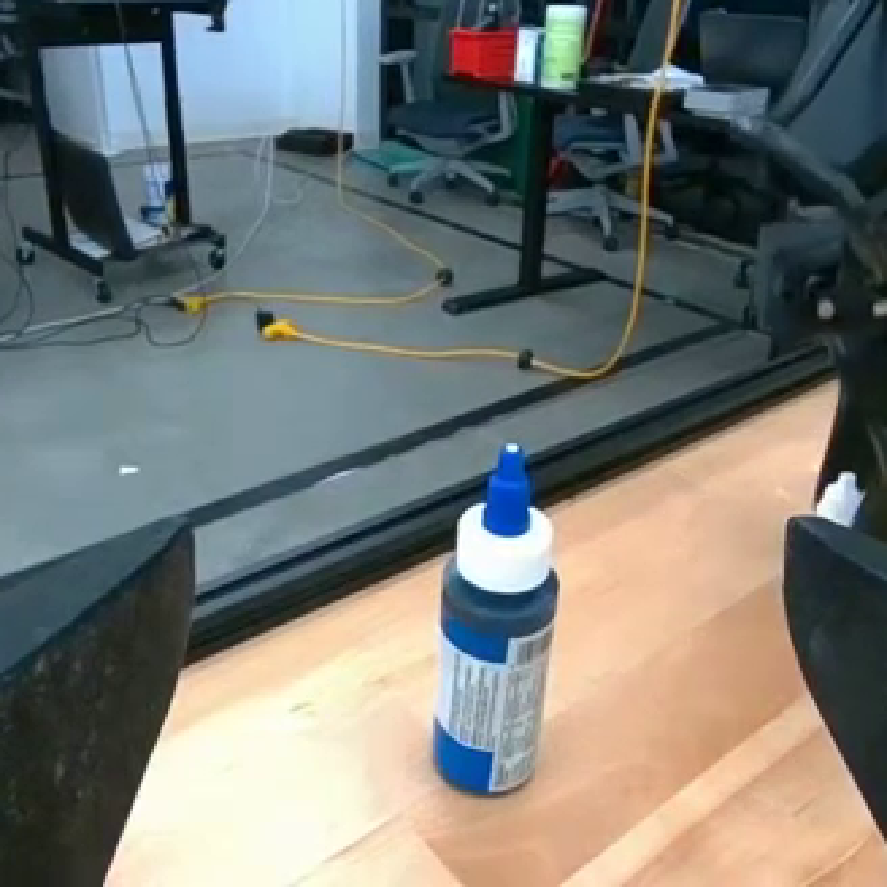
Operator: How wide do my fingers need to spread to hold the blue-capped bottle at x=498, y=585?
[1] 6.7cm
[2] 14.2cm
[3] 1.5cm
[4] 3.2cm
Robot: [4] 3.2cm
